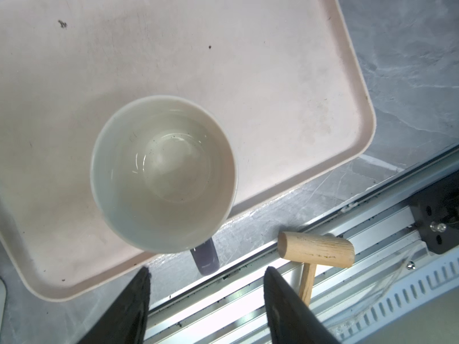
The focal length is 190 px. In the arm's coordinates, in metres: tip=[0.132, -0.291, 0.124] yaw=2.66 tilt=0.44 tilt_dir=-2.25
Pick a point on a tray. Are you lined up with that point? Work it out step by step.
Tray: at (43, 65)
Spot straight below the gripper: (196, 216)
Error right in the image ≈ -0.145 m
Error up in the image ≈ 0.141 m
Image right, in the arm's axes = (cos(yaw), sin(yaw)) = (cos(2.66), sin(2.66)) = (-0.886, 0.463)
Image up, in the arm's axes = (-sin(yaw), cos(yaw)) = (-0.463, -0.886)
Move = error right × image right + error up × image up = -0.145 × (-0.886, 0.463) + 0.141 × (-0.463, -0.886) = (0.063, -0.192) m
New position = tip + move = (0.132, -0.291) + (0.063, -0.192) = (0.195, -0.483) m
Length of the move = √(0.063² + (-0.192)²) = 0.202 m
Lined up (within 0.02 m)? 0.202 ≥ 0.02, so no
